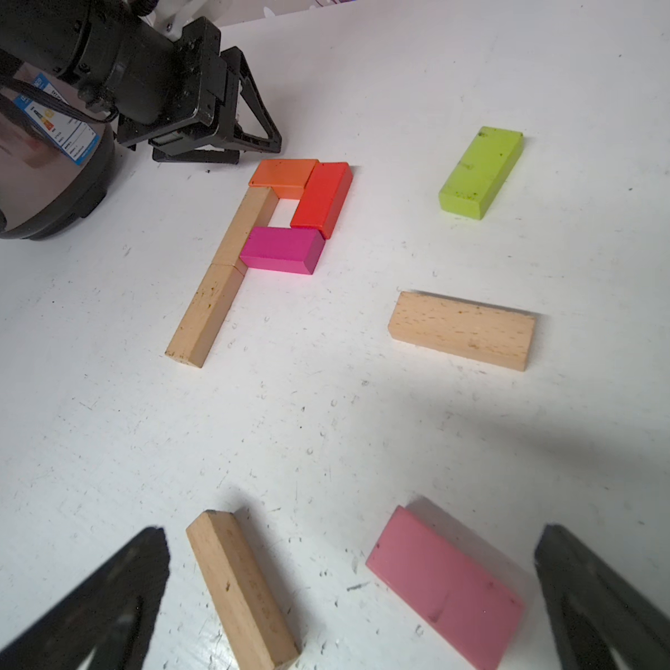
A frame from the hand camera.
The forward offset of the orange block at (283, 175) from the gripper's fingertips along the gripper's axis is 27.3 cm.
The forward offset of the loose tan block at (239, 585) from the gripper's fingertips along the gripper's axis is 4.4 cm.
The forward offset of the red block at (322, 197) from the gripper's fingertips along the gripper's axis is 23.6 cm.
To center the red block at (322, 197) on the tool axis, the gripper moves 2.6 cm left and 4.5 cm up.
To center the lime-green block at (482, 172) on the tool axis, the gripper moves 8.2 cm right and 6.5 cm up.
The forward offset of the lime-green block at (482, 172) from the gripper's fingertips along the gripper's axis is 20.0 cm.
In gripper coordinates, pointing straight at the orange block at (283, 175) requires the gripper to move up.
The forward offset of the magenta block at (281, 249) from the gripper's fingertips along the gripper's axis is 21.0 cm.
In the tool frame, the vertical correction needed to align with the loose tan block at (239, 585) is 8.9 cm down.
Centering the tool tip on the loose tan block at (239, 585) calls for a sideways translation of 5.3 cm left.
